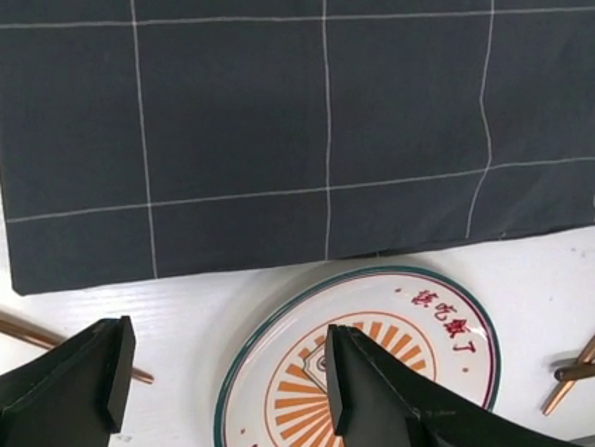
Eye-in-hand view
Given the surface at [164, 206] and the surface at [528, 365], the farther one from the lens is the surface at [528, 365].
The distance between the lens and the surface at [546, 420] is 44.8 cm.
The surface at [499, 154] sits 33.9 cm from the camera.
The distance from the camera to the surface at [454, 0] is 31.6 cm.
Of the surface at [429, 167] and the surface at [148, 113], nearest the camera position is the surface at [148, 113].
